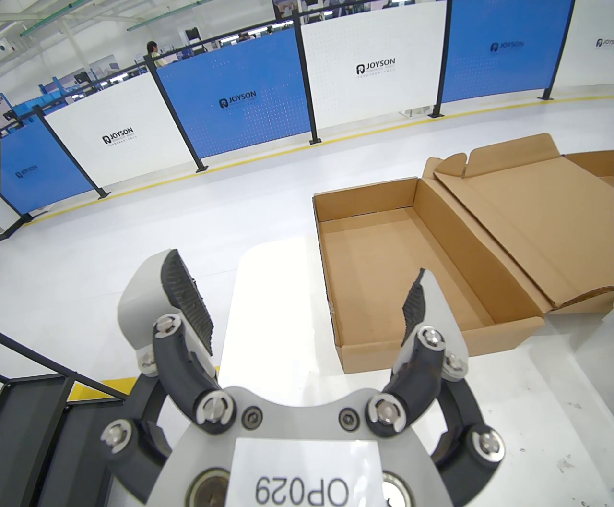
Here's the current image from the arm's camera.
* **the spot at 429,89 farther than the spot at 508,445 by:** 6.9 ft
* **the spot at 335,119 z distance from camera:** 8.0 ft
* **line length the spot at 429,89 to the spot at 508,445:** 10.2 ft
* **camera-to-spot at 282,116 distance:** 7.8 ft
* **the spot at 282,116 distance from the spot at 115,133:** 5.9 ft
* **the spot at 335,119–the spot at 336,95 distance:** 0.7 ft
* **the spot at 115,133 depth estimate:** 7.7 ft
